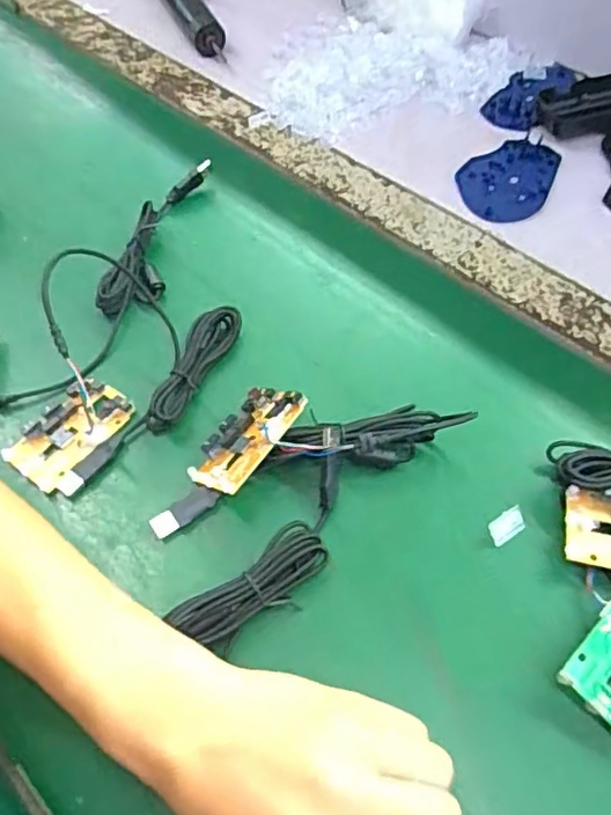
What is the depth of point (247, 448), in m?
0.39
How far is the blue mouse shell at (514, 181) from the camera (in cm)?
54.3
